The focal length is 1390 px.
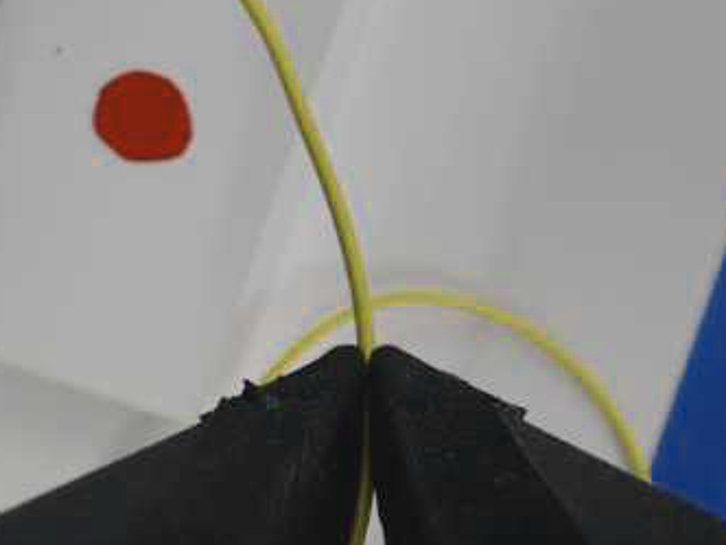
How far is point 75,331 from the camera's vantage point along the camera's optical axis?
240 millimetres

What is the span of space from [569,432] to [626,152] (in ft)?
0.185

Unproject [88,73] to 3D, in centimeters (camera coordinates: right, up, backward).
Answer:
(-4.6, 3.4, -23.7)

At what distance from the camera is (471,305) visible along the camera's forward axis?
0.268 meters

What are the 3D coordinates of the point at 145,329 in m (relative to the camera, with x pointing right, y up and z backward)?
(-0.038, -0.010, -0.242)

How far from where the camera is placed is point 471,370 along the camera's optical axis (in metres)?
0.272

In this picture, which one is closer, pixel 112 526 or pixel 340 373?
pixel 112 526

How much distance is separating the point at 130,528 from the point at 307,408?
1.70 inches

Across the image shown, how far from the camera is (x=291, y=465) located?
0.340 feet

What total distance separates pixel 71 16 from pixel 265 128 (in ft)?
0.123

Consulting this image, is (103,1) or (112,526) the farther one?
(103,1)

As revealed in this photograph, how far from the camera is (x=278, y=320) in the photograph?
0.871 feet

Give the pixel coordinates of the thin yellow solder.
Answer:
(300, 103)

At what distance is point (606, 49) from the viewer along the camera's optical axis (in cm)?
26.9

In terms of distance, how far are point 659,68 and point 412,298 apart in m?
0.065

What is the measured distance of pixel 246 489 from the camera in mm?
95

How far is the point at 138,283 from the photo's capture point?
0.241 meters
